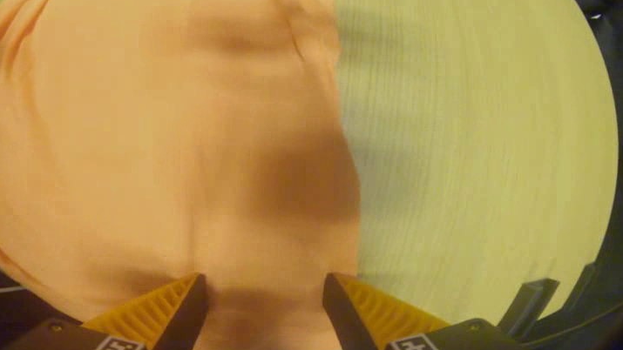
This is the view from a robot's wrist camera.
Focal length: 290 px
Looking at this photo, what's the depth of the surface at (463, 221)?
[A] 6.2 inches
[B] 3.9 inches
A
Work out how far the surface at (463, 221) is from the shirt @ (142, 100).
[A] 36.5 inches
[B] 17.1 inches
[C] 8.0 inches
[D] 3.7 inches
C
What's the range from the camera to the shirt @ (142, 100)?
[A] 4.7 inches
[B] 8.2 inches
A
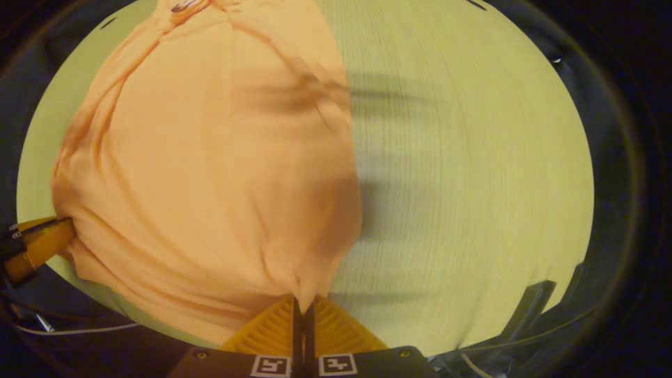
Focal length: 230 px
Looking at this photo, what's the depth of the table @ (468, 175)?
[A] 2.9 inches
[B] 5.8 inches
B
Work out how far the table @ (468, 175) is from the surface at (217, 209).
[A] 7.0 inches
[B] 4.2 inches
A
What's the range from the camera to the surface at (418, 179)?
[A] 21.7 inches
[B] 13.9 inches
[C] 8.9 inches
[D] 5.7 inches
D
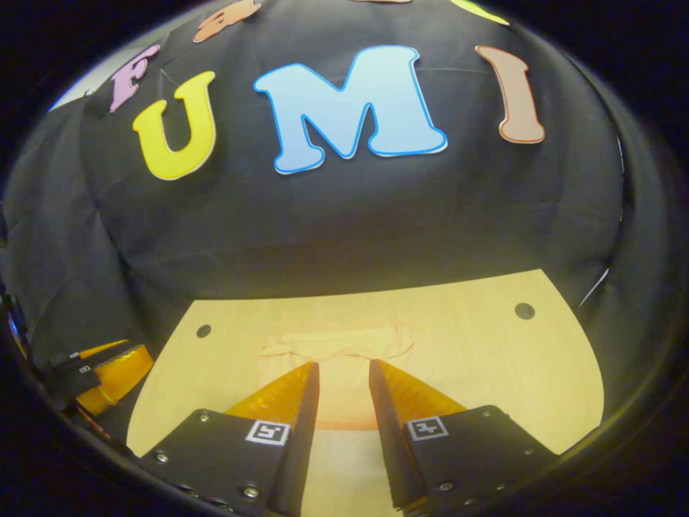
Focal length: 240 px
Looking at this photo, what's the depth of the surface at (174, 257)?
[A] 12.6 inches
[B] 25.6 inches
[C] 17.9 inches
B
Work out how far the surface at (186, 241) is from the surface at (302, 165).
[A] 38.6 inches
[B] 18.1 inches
B
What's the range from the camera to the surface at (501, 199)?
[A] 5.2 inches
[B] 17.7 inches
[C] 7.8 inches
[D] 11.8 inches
B
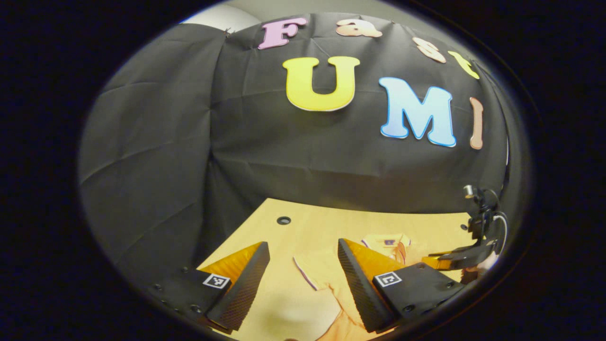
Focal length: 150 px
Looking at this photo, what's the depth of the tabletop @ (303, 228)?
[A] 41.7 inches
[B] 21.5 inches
B
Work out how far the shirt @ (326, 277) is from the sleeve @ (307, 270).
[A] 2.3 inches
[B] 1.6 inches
A
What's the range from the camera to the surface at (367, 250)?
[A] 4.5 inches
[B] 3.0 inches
A
